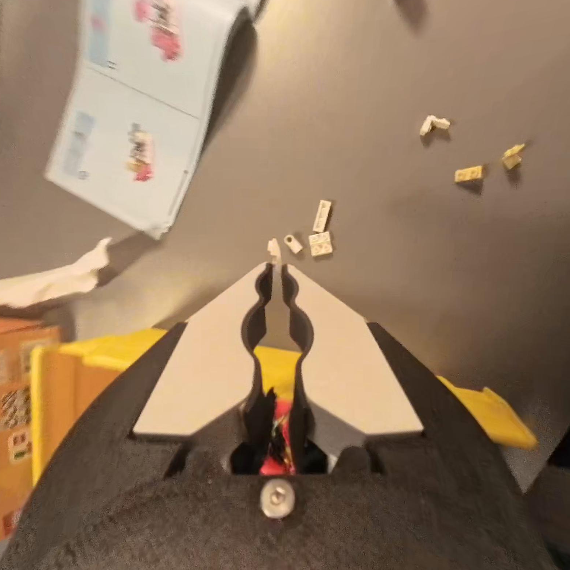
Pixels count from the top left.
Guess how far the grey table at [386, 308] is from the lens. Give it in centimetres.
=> 24.2
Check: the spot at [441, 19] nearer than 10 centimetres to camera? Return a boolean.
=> false
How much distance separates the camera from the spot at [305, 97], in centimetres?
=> 23.6
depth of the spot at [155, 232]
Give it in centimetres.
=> 26.6
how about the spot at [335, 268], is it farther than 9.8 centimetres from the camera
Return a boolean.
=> true
